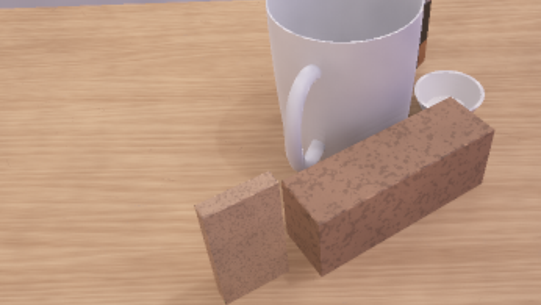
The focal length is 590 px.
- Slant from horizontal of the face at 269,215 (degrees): 90
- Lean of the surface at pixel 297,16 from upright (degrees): 1
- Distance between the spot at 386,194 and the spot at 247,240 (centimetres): 8.4
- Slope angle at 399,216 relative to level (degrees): 90
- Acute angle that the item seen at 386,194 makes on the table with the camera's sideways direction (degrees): 30
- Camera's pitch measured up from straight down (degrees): 45
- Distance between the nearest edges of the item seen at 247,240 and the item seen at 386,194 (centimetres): 1.3
